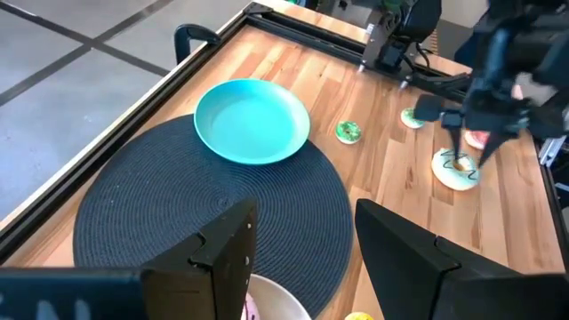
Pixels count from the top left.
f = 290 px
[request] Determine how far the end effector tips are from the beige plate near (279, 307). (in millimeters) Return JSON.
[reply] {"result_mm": 274}
